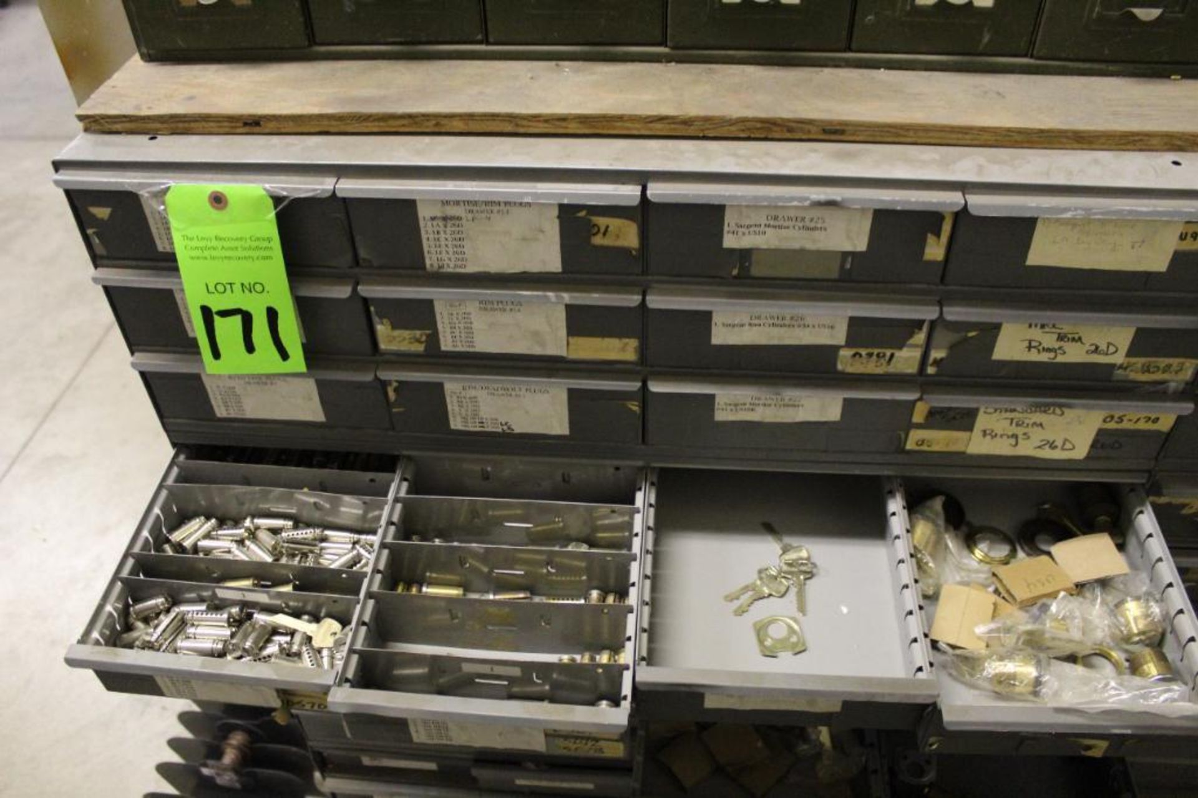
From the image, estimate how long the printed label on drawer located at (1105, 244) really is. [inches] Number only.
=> 3.6
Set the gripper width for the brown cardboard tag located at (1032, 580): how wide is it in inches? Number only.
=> 1.3
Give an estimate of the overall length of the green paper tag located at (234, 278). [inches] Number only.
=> 5.1
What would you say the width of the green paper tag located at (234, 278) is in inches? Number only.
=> 2.6
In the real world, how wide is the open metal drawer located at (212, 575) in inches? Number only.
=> 7.6
